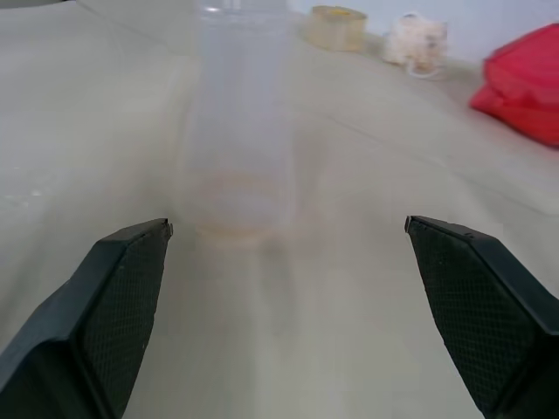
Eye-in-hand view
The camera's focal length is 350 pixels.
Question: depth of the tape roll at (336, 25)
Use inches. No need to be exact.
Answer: 22 in

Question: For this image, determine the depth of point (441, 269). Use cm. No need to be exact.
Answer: 8 cm

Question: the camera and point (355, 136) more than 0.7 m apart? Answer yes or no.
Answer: no

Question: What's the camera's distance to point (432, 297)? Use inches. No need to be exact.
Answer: 4 in

